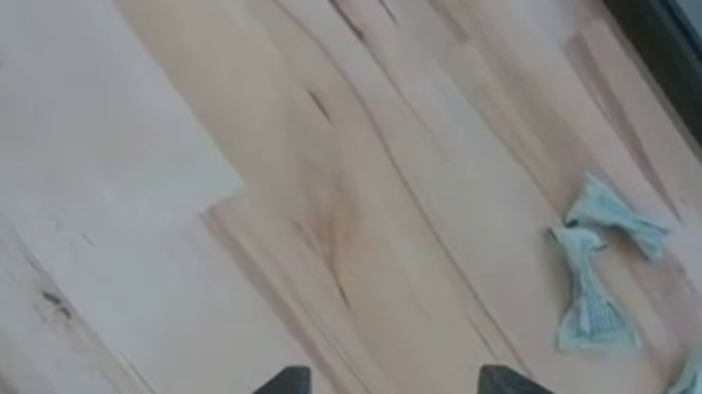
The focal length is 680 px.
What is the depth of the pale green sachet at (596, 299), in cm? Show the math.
Real span ≈ 5.0 cm
Edge pixels: (591, 229), (600, 350)
Span in the image = √((600 − 591)² + (350 − 229)²) = 121 px
Depth = focal length × real span ÷ span in the image = 680 × 5.0 ÷ 121 = 28.1 cm
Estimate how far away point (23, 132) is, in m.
0.203
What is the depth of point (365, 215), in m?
0.249
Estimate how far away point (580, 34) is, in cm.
32.6
